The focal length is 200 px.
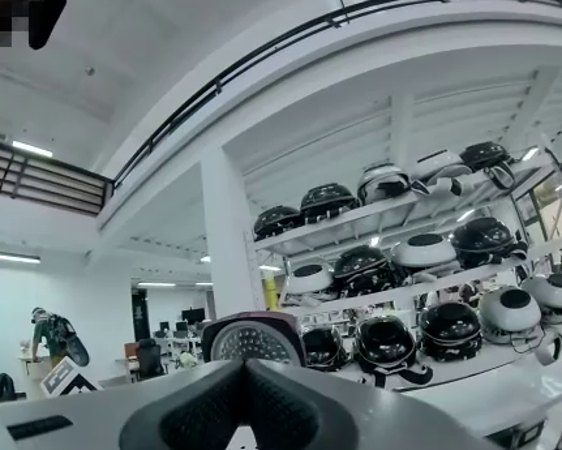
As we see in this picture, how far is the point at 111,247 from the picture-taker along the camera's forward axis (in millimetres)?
2413

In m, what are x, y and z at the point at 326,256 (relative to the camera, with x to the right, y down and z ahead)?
(0.383, 0.252, 1.635)

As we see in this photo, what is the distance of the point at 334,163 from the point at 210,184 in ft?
5.288

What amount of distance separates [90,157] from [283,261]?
567.8 cm

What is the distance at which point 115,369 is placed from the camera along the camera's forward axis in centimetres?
240.5

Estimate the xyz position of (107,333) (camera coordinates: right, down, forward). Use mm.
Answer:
(-3483, 2079, 2626)

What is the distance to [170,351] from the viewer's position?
4.486 meters

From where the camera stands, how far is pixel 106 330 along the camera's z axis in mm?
2633

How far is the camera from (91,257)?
2.672 meters

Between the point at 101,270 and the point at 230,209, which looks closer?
the point at 230,209

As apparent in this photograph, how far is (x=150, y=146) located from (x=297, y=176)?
6.863 ft

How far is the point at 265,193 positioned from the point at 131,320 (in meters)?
3.984

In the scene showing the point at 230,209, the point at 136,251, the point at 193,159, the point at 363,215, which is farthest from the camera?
the point at 136,251

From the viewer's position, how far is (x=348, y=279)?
97.4cm

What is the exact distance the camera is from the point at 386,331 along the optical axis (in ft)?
3.074

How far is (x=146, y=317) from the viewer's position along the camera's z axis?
4.448 meters

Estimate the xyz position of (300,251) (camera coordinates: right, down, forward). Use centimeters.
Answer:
(16.8, 21.7, 166.6)

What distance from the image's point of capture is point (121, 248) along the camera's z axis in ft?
8.395

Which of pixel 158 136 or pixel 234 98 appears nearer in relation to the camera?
pixel 234 98

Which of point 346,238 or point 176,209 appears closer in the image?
point 346,238

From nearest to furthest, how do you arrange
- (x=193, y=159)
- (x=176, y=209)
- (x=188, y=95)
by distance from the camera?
(x=193, y=159)
(x=176, y=209)
(x=188, y=95)

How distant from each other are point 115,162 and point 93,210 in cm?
205.1

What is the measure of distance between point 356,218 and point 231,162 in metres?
1.002
